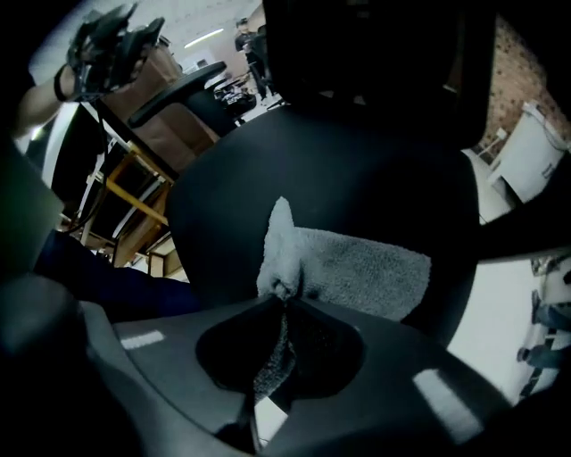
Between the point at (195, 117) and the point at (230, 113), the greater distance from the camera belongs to the point at (230, 113).
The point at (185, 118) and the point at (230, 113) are 63 cm apart.
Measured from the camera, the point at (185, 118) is 39 cm away.
